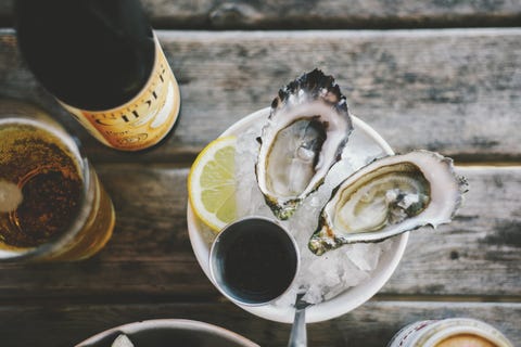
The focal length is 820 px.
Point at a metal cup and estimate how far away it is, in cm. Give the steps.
Pixel: (254, 260)
Endpoints: (215, 284), (292, 236)
Apparent span = sqrt((292 - 215)^2 + (284 - 236)^2) = 91 px
True span ≈ 5.8 cm
Depth = focal length * true span / apparent span = 820 * 5.8 / 91 = 52.3 cm
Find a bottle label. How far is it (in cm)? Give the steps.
Pixel: (137, 112)
Endpoints: (97, 138), (178, 86)
Apparent span = sqrt((178 - 97)^2 + (138 - 86)^2) = 96 px
True span ≈ 6.3 cm
Depth = focal length * true span / apparent span = 820 * 6.3 / 96 = 53.8 cm
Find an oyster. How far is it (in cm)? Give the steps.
Pixel: (390, 200)
Endpoints: (309, 240), (461, 177)
Apparent span = sqrt((461 - 309)^2 + (240 - 177)^2) = 165 px
True span ≈ 10.8 cm
Depth = focal length * true span / apparent span = 820 * 10.8 / 165 = 53.7 cm
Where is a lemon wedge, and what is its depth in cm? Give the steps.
Pixel: (214, 183)
Endpoints: (211, 228), (218, 138)
Apparent span = sqrt((218 - 211)^2 + (228 - 138)^2) = 90 px
True span ≈ 6.1 cm
Depth = focal length * true span / apparent span = 820 * 6.1 / 90 = 55.6 cm
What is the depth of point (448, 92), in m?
0.605
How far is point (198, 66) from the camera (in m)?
0.611
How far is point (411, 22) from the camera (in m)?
0.611
